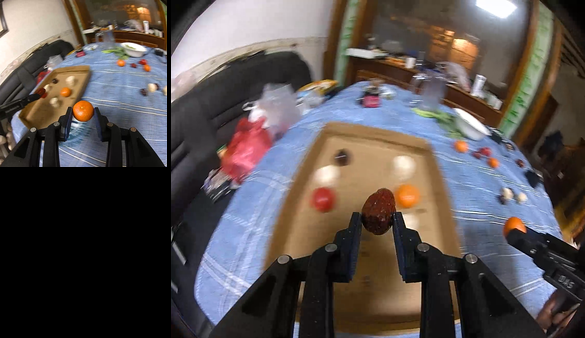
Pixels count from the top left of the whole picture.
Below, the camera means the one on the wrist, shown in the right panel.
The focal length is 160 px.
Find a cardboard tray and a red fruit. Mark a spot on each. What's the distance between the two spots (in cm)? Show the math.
Cardboard tray: at (295, 216), depth ≈ 17.5 cm
Red fruit: at (323, 199), depth ≈ 17.7 cm
Difference in the image plane ≈ 4.5 cm
Depth difference = 17.7 − 17.5 = 0.2 cm
Distance = √(difference in the image plane² + depth difference²) = √(4.5² + 0.2²) = 4.5 cm
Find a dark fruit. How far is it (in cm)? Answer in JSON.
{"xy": [342, 156], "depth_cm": 24.2}
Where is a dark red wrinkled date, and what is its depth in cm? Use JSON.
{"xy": [379, 211], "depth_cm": 12.1}
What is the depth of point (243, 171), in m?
0.445
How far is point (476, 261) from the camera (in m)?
0.061
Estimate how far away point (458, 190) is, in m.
0.278
